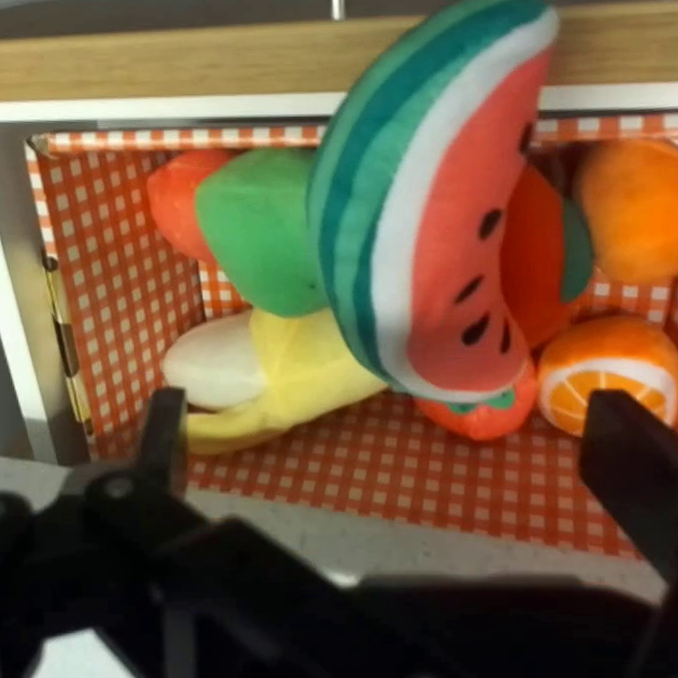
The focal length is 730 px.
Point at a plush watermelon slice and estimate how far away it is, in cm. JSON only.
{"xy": [421, 160], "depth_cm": 16.0}
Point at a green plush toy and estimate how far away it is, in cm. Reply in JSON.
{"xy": [251, 210], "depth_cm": 25.8}
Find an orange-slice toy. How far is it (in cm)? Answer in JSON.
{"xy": [612, 354], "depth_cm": 28.9}
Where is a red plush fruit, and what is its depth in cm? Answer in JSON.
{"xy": [180, 175], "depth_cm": 29.9}
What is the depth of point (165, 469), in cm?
12.5
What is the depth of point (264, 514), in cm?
26.0
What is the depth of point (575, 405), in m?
0.301
